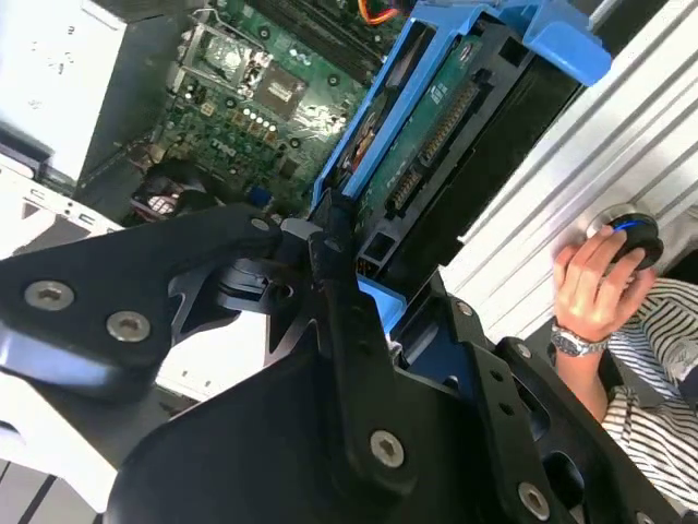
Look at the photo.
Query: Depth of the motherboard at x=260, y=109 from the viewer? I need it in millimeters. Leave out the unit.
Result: 439
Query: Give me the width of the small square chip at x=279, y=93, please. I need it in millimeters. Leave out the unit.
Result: 41
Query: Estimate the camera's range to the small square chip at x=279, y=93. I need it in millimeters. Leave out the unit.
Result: 428
